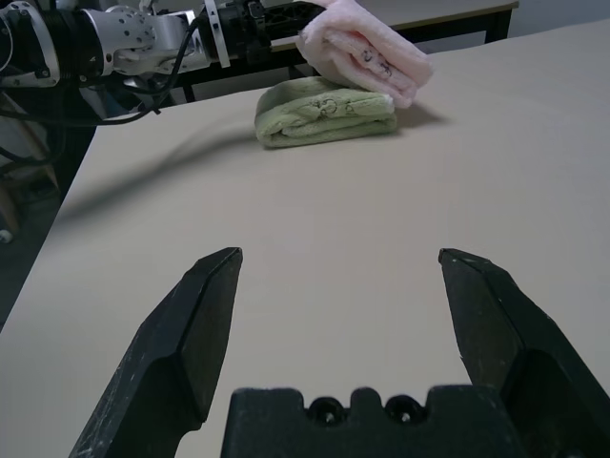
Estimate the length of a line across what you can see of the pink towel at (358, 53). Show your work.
Real size ~ 15.0 cm
Endpoints: (314, 20), (414, 95)
Apparent size = sqrt((414 - 314)**2 + (95 - 20)**2) = 125 px
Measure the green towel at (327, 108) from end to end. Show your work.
Real size ~ 16.5 cm
Endpoints: (256, 117), (390, 101)
Apparent size = sqrt((390 - 256)**2 + (117 - 101)**2) = 135 px
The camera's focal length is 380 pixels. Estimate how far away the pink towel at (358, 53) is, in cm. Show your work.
Distance = focal length * real size / apparent size = 380 * 15.0 / 125 = 45.6 cm
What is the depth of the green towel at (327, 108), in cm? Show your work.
Distance = focal length * real size / apparent size = 380 * 16.5 / 135 = 46.4 cm
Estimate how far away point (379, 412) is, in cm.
6.2
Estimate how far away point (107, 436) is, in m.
0.063
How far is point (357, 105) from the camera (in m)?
0.449
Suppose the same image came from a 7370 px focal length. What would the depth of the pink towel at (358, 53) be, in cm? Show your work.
Distance = focal length * real size / apparent size = 7370 * 15.0 / 125 = 884.4 cm
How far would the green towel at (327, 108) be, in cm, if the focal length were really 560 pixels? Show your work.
Distance = focal length * real size / apparent size = 560 * 16.5 / 135 = 68.4 cm
